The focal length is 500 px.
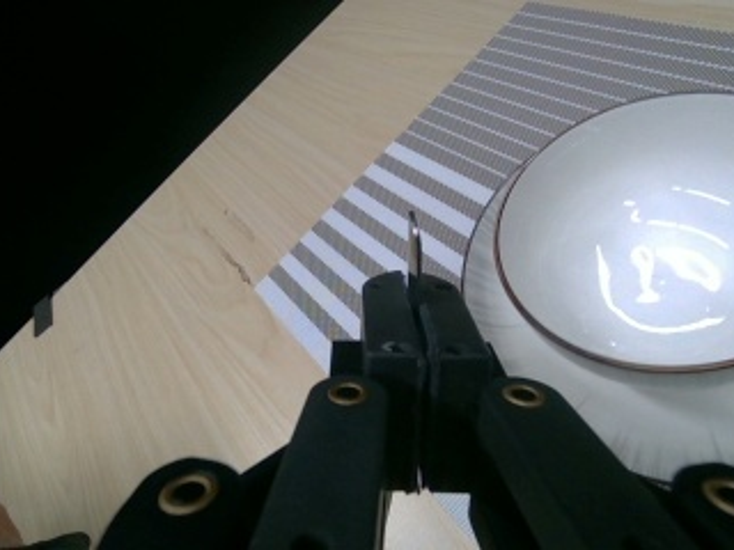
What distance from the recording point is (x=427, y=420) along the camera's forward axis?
0.08m

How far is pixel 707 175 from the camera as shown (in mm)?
201

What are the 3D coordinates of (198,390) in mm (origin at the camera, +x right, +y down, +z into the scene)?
(-115, 79, 337)

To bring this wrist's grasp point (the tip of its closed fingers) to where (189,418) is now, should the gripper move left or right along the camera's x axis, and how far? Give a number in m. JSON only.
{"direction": "left", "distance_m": 0.125}

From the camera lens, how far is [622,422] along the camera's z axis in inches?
8.11

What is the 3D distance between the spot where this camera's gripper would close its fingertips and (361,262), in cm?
21.5

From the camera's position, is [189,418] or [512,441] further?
[189,418]

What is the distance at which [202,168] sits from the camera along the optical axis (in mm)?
473

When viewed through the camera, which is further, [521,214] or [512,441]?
[521,214]

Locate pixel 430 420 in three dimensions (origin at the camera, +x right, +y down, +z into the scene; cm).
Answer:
(1.0, 2.4, 8.1)

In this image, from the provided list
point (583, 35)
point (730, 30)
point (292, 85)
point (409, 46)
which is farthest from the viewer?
point (292, 85)

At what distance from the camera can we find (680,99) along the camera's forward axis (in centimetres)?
19.5

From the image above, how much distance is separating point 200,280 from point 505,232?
26.8 centimetres

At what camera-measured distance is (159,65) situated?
0.74 metres

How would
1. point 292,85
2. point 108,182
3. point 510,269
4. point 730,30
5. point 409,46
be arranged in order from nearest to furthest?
point 510,269, point 730,30, point 409,46, point 292,85, point 108,182

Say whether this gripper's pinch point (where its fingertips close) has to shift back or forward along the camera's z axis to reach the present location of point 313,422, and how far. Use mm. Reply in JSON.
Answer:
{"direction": "back", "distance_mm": 47}

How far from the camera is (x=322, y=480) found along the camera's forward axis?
0.06 metres

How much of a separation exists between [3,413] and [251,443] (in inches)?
11.10

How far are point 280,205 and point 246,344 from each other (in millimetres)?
118

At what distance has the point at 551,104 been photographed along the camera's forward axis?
1.050 ft

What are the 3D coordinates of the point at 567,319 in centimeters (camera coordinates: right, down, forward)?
(8.4, 1.9, 21.0)

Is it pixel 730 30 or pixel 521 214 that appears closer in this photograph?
pixel 521 214

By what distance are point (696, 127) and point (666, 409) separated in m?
0.11

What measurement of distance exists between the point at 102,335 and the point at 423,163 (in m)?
0.30

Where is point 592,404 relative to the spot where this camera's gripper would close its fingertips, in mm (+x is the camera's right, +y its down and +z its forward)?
(91, 49, 103)

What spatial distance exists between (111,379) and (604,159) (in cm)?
37.0

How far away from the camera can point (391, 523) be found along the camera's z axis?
240mm
